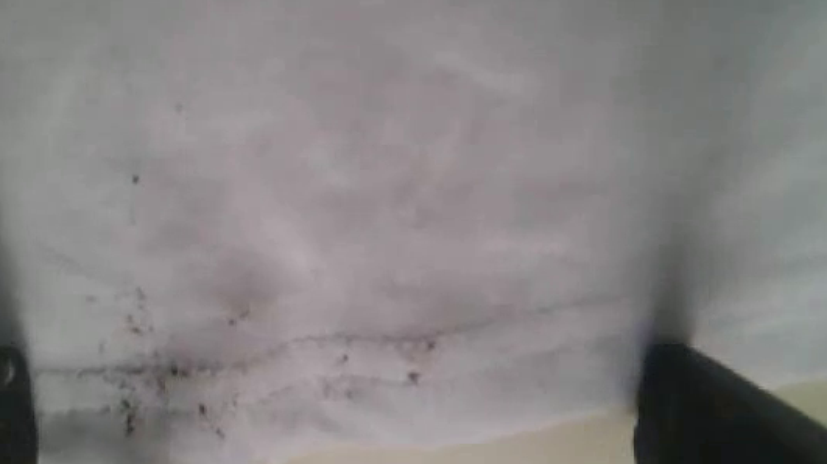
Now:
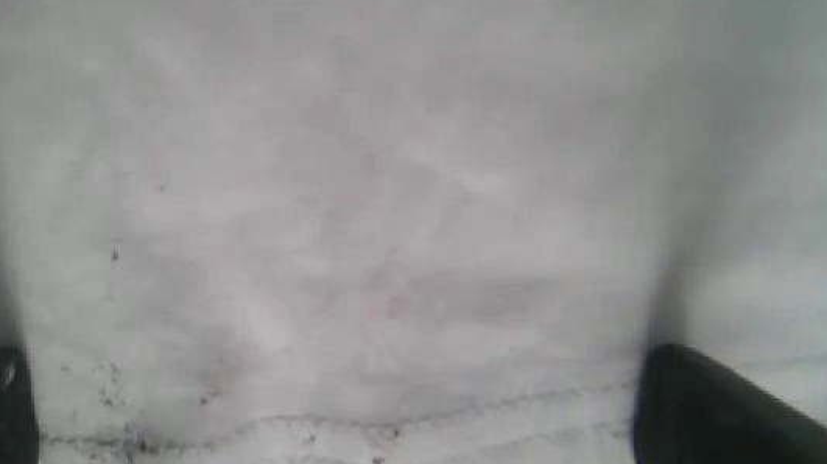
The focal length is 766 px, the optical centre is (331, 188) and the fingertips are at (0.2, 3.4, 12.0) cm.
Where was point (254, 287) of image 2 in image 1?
[279, 204]
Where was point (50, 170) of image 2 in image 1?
[60, 93]
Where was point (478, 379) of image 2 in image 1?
[511, 288]
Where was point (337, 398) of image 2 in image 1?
[368, 314]
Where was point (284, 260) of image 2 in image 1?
[307, 175]
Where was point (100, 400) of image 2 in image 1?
[127, 328]
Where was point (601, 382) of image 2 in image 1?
[635, 287]
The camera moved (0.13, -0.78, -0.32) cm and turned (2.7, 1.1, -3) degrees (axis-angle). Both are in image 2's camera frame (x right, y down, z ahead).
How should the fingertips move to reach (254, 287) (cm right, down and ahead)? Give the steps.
In image 1: (279, 204)
Lens distortion: small
Without the rotation = (279, 204) rotated by (-2.7, -1.1, 3) degrees = (262, 237)
Parallax in y = 237 - 287 = -50 px
Pixels from centre = 237 - 188 = 49 px
Depth = (focal length · move down - pixels from centre · move ahead) / parallax = (766 · (-0.78) - 49 · (-0.32)) / (-50) = (-597.48 - (-15.68)) / (-50) = -581.8 / (-50) = 11.6 cm
Right of the camera = (x - centre x) · depth / focal length = (254 - 331) · 11.6 / 766 = -1.2 cm
Down from the camera = (y - centre y) · depth / focal length = (287 - 188) · 11.6 / 766 = 1.5 cm
From the fingertips = (right, down, depth) - fingertips = (-1.2, 1.5, 11.6) - (0.2, 3.4, 12.0) = (-1.4, -1.9, -0.4) cm
If I closed now, would that point be between the fingertips? no
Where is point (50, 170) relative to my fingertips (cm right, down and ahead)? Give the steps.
In image 1: (60, 93)
Lens distortion: small
Without the rotation = (60, 93) rotated by (-2.7, -1.1, 3) degrees = (49, 114)
Parallax in y = 114 - 170 = -56 px
Pixels from centre = 114 - 188 = -74 px
Depth = (focal length · move down - pixels from centre · move ahead) / parallax = (766 · (-0.78) - (-74) · (-0.32)) / (-56) = (-597.48 - 23.68) / (-56) = -621.16 / (-56) = 11.1 cm
Right of the camera = (x - centre x) · depth / focal length = (50 - 331) · 11.1 / 766 = -4.1 cm
Down from the camera = (y - centre y) · depth / focal length = (170 - 188) · 11.1 / 766 = -0.3 cm
From the fingertips = (right, down, depth) - fingertips = (-4.1, -0.3, 11.1) - (0.2, 3.4, 12.0) = (-4.3, -3.7, -0.9) cm
If I closed now, would that point be between the fingertips? no
